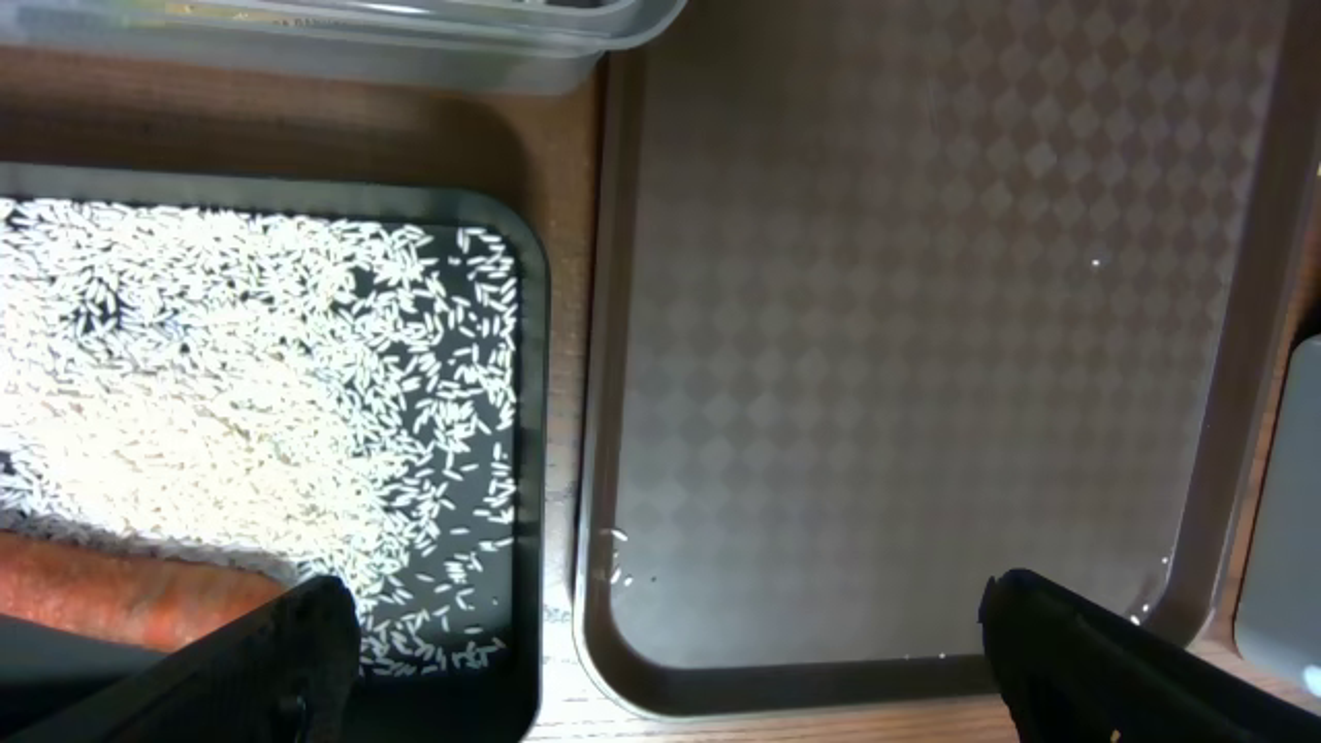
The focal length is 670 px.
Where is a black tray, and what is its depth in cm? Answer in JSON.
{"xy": [465, 708], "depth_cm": 24.6}
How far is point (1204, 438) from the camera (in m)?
0.31
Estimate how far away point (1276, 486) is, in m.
0.32
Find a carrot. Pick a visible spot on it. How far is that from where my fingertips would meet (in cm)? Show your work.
Where the fingertips would meet: at (658, 610), depth ~ 9.5 cm
Carrot: at (145, 601), depth ~ 20.6 cm
Forward = object depth - fingertip depth = 20.6 - 9.5 = 11.1 cm
Right of the fingertips ~ -16.1 cm
Down from the fingertips ~ 3.8 cm
Total distance = sqrt(forward**2 + right**2 + down**2) = sqrt(11.1**2 + (-16.1)**2 + 3.8**2) = 19.9 cm
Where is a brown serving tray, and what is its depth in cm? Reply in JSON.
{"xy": [956, 203], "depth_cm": 26.4}
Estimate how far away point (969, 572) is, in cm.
29.5
